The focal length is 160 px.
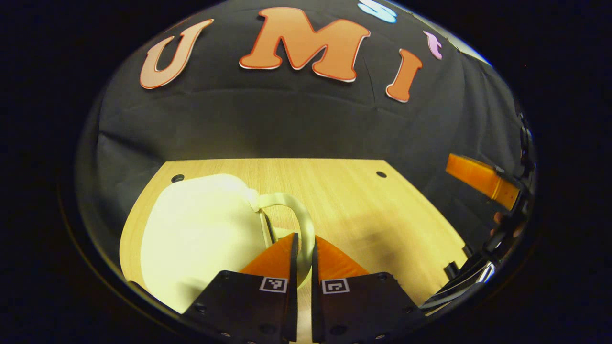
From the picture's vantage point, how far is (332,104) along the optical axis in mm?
527

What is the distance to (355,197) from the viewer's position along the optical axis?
516 millimetres

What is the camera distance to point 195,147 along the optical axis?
492 mm

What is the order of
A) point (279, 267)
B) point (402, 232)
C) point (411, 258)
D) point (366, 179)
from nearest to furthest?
point (279, 267)
point (411, 258)
point (402, 232)
point (366, 179)

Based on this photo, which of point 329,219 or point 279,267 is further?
point 329,219

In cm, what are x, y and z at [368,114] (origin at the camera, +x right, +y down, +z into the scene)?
(25.9, -27.8, 55.0)

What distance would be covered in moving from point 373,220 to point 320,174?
0.288 metres

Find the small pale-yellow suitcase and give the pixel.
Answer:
[191, 229]

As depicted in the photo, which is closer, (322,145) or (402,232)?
(402,232)

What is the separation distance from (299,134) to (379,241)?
1.700ft

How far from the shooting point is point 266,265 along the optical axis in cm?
8.6

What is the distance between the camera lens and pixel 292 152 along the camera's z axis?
660mm

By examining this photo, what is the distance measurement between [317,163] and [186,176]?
1.887 ft

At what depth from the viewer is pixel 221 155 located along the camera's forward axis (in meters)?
0.557

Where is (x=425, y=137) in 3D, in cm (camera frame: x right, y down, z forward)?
(66.0, -23.1, 63.0)

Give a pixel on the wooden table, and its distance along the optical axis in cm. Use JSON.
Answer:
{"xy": [363, 210], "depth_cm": 46.1}

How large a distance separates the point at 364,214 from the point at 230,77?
0.644 meters

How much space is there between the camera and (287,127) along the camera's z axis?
21.74 inches

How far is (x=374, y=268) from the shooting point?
0.287 m
